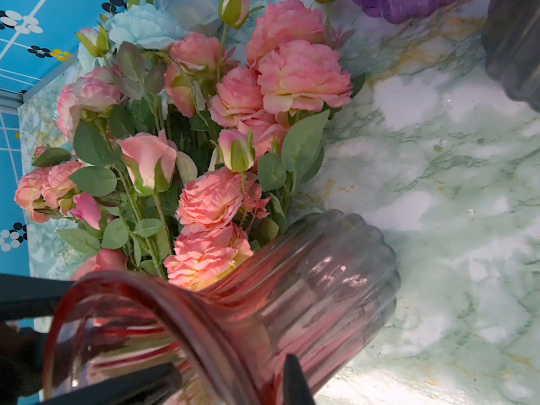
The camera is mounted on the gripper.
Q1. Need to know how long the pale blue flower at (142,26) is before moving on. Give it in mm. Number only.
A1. 73

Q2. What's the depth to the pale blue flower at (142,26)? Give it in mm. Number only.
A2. 249

